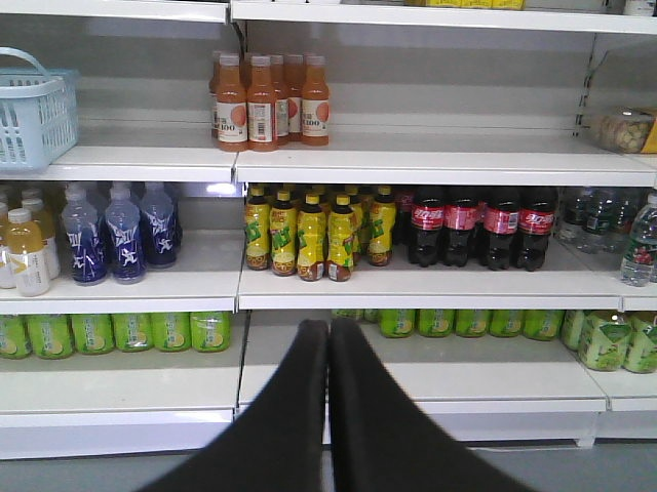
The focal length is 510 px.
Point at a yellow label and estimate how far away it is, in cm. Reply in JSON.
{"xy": [382, 214], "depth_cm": 122.0}
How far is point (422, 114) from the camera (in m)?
1.35
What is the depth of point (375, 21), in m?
0.91
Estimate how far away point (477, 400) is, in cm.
122.1
